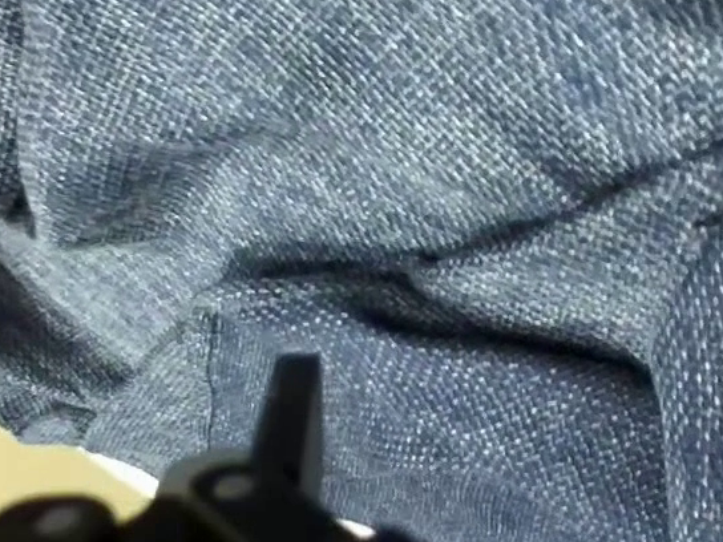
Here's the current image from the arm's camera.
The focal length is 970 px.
depth order the spot at pixel (196, 170) vs the spot at pixel (705, 197) - farther = The spot at pixel (196, 170)
the spot at pixel (128, 298) camera distance = 47.0cm
true distance the spot at pixel (196, 170) to the spot at pixel (104, 190) = 3.3cm
direct distance the spot at pixel (705, 197)–the spot at pixel (120, 431) = 38.3cm
the spot at pixel (362, 369) distance from viewpoint = 31.7cm
sensor-to-spot at pixel (104, 190) distance = 35.0cm
the spot at pixel (370, 137) observed depth = 29.5cm
